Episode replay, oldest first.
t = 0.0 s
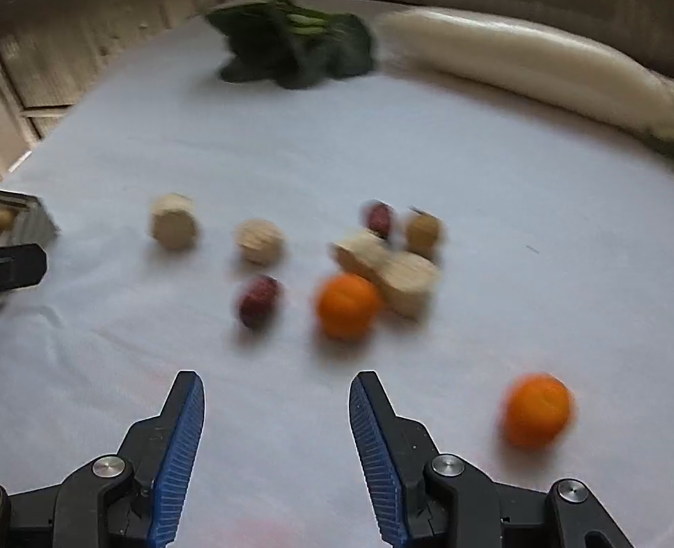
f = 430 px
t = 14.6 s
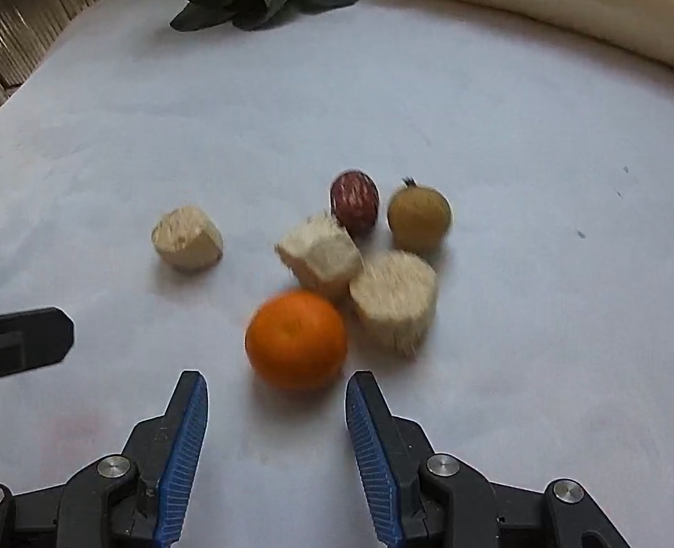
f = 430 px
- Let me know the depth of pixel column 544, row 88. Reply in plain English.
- It's roughly 20.5 cm from the lens.
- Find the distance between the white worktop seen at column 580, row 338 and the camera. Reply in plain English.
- It's roughly 13.6 cm from the lens.
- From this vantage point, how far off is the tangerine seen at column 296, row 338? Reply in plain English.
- Approximately 12.4 cm.
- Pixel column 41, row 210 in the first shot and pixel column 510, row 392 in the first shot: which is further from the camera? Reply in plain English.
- Pixel column 41, row 210 in the first shot sits farther back.
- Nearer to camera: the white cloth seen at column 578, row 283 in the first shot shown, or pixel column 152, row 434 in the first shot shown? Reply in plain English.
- The closer one is pixel column 152, row 434 in the first shot shown.
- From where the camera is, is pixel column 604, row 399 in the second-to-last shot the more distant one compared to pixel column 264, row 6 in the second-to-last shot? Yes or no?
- no
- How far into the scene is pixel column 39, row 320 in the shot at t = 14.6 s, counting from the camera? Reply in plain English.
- Estimated at 10.6 cm.
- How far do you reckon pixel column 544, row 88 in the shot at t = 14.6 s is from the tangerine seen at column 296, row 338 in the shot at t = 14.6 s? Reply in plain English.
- It comes to 19.5 cm.
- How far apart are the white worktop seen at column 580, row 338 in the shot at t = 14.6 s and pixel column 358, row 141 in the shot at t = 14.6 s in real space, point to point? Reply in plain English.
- That's roughly 12.9 cm.
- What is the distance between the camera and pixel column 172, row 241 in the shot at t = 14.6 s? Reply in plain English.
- It's about 15.9 cm away.
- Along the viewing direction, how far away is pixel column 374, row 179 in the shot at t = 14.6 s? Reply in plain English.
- Roughly 18.3 cm from the viewpoint.
